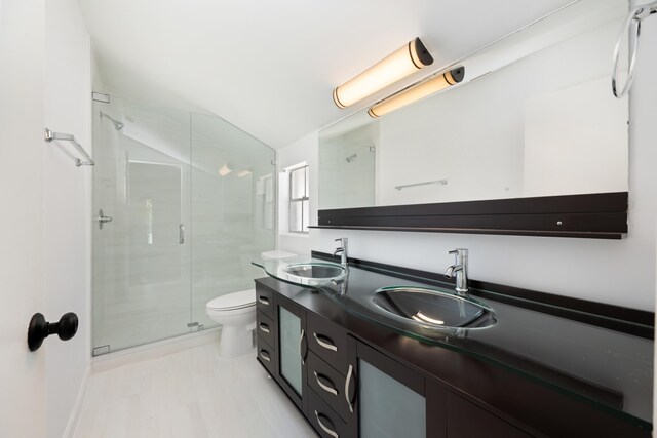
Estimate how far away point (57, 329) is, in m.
0.572
